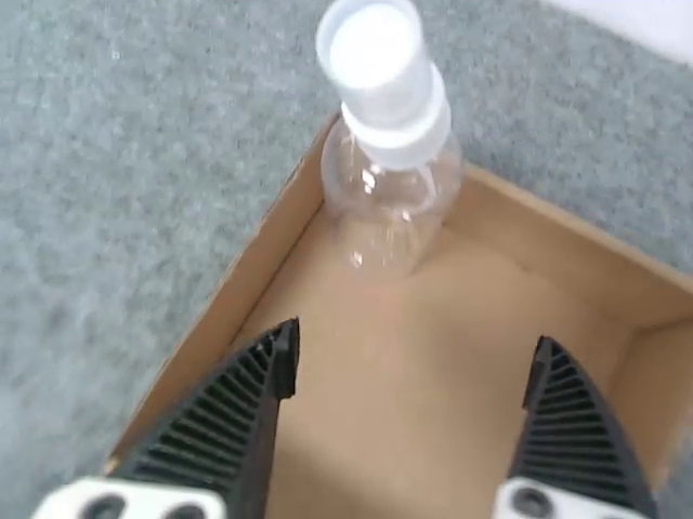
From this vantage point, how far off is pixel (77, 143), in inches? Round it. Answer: 12 inches from the camera.
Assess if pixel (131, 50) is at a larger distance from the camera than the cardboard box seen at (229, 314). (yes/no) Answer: yes
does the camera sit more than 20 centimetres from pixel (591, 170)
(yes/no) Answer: yes
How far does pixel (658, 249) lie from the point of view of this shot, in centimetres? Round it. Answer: Around 28 centimetres.
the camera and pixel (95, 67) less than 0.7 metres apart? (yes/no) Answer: yes
